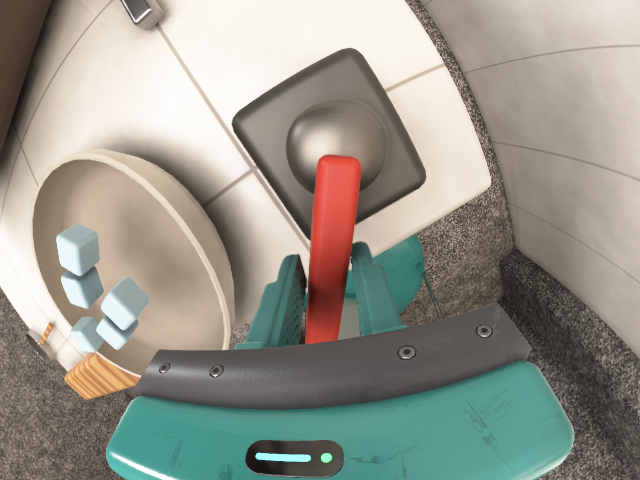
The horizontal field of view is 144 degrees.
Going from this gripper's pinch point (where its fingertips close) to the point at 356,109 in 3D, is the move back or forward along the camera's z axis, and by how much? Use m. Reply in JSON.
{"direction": "back", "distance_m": 0.046}

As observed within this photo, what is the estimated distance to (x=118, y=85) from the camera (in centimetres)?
17.8

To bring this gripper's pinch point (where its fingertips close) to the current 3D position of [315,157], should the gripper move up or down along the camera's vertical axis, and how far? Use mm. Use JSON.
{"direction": "up", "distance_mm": 51}

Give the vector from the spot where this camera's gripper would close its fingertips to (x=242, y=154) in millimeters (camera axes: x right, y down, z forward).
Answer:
(-77, -94, 70)

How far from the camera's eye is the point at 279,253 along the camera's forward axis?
266 mm

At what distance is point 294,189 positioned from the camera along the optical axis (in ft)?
0.471

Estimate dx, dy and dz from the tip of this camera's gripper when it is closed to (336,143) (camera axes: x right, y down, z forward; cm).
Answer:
(0.3, -5.7, -4.4)

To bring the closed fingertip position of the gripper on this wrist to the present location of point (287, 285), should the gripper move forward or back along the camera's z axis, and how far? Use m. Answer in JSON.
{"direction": "back", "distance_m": 0.033}

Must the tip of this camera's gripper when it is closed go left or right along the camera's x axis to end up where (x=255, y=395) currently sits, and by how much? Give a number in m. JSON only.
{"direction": "left", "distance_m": 0.020}

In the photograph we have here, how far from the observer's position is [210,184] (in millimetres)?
232

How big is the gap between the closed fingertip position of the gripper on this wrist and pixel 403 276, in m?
0.845

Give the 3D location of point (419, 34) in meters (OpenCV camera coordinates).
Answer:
(0.097, -0.200, 0.177)

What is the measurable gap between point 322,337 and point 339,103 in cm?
12.8

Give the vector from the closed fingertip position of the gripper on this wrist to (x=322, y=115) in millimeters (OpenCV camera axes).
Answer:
(-3, -70, -46)

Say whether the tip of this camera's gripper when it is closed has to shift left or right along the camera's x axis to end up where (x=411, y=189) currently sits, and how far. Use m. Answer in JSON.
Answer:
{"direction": "right", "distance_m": 0.052}

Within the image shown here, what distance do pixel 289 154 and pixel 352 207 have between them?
0.129 ft

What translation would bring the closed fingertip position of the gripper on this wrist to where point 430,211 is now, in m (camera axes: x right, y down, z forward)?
(0.113, -0.044, 0.101)

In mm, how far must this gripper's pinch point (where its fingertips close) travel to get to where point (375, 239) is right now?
124

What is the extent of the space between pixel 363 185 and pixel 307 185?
0.028 m

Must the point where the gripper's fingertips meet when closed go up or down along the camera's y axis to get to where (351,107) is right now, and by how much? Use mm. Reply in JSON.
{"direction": "up", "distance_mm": 74}
